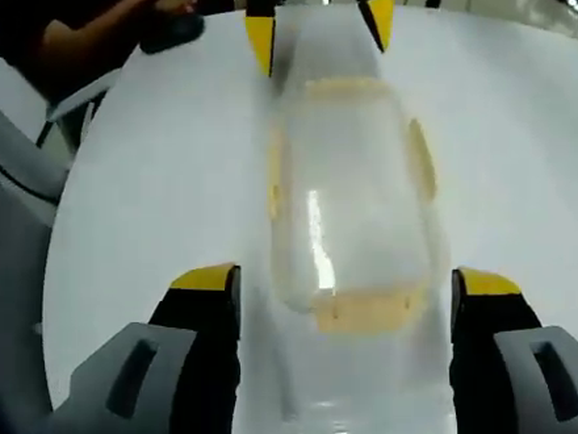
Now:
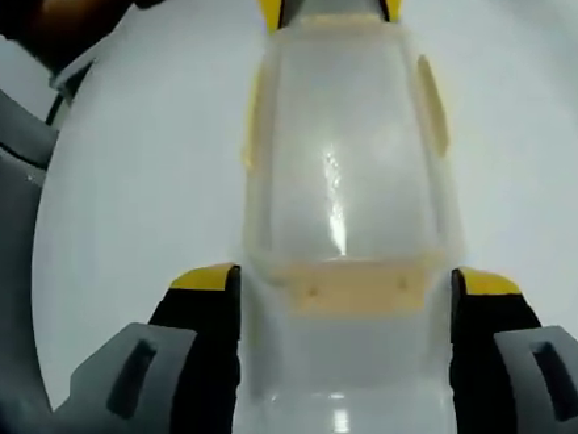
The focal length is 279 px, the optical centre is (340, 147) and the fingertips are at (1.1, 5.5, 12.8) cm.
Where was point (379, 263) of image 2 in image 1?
[383, 286]
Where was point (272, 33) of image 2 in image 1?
[265, 77]
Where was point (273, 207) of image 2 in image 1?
[293, 245]
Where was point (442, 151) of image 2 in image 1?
[431, 198]
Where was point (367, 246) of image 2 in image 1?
[372, 274]
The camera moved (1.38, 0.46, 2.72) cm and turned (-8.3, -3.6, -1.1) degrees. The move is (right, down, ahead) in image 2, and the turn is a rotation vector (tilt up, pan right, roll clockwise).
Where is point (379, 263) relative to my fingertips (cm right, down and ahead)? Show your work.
Match in image 1: (383, 286)
Lens distortion: too large to triangulate
Depth ≈ 13.0 cm
Right of the camera ≈ 1.9 cm
Down from the camera ≈ 5.8 cm
From the fingertips = (right, down, depth) - fingertips = (1.9, 5.8, 13.0) - (1.1, 5.5, 12.8) = (0.8, 0.3, 0.2) cm
Between the fingers? yes
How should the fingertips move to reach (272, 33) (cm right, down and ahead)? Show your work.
Match in image 1: (265, 77)
Lens distortion: too large to triangulate
Depth ≈ 19.3 cm
Right of the camera ≈ -5.1 cm
Down from the camera ≈ -8.6 cm
From the fingertips = (right, down, depth) - fingertips = (-5.1, -8.6, 19.3) - (1.1, 5.5, 12.8) = (-6.2, -14.1, 6.5) cm
Between the fingers? no
